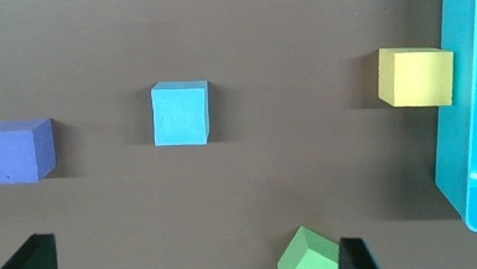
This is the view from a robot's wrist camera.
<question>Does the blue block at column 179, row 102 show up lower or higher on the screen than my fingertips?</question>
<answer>higher</answer>
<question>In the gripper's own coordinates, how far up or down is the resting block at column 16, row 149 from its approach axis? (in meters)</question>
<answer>down 0.066</answer>
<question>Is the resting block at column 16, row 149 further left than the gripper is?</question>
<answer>yes</answer>
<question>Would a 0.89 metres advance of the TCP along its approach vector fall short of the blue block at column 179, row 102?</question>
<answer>no</answer>
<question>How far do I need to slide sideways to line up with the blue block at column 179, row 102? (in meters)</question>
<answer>left 0.045</answer>
